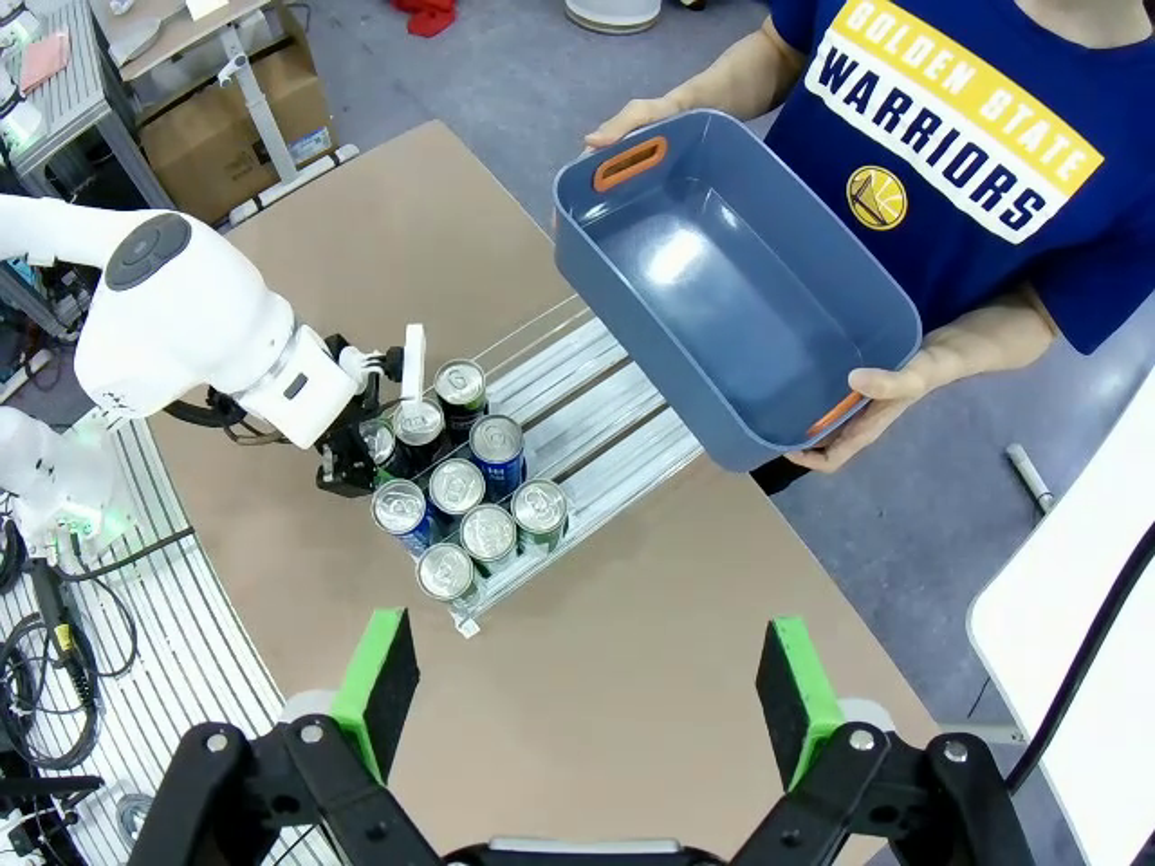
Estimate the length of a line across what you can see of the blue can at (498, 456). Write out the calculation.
True span ≈ 4.4 cm
Edge pixels: (477, 464), (522, 449)
Span in the image = √((522 - 477)² + (464 - 449)²) = 47 px
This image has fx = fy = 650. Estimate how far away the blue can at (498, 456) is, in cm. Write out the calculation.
Depth = focal length × true span / span in the image = 650 × 4.4 / 47 = 60.9 cm
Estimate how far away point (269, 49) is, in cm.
165.8
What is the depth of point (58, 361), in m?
1.672
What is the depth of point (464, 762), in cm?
64.1
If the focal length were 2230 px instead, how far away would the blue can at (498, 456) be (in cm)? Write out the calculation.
Depth = focal length × true span / span in the image = 2230 × 4.4 / 47 = 208.8 cm
